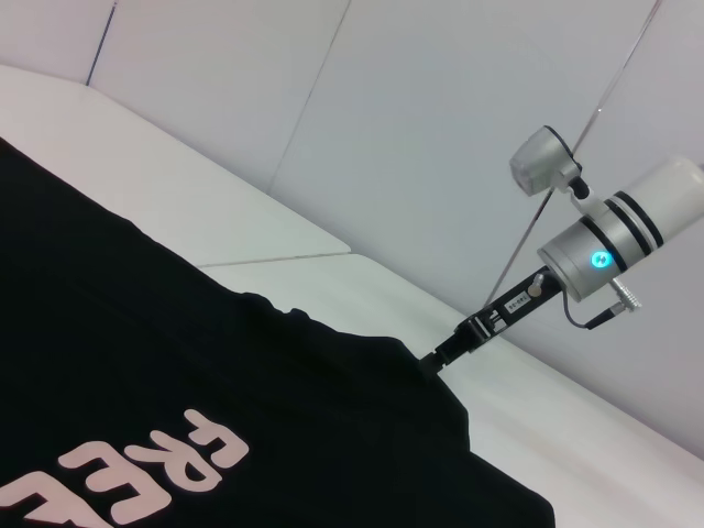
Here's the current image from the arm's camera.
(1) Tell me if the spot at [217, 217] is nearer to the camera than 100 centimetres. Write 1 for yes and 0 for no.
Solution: 1
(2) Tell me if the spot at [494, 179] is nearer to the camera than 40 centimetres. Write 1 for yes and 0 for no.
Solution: 0
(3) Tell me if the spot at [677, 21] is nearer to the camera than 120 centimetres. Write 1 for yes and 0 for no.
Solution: 1
